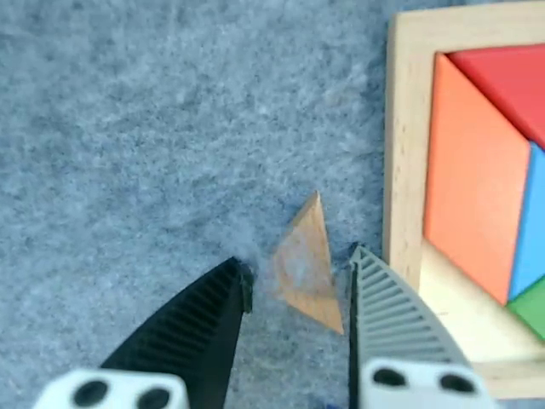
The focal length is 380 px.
Q1. More than 5 centimetres between the camera and the tan triangle near [306, 252]?
A1. Yes

Q2. depth of the point at [522, 152]
Answer in a sentence.
A2. Looking through the camera, the point at [522, 152] is about 9.8 centimetres away.

Q3. Give me the depth of the point at [276, 181]. Answer in a sentence.
A3. Relative to the camera, the point at [276, 181] sits at a depth of 11.2 centimetres.

Q4. what is distance between the tan triangle near [306, 252] and the point at [522, 152]
Answer in a sentence.
A4. The tan triangle near [306, 252] and the point at [522, 152] are 6.3 centimetres apart.

Q5. Estimate depth: the point at [302, 245]. Answer in a sentence.
A5. The scene depth at the point at [302, 245] is 11.7 centimetres.

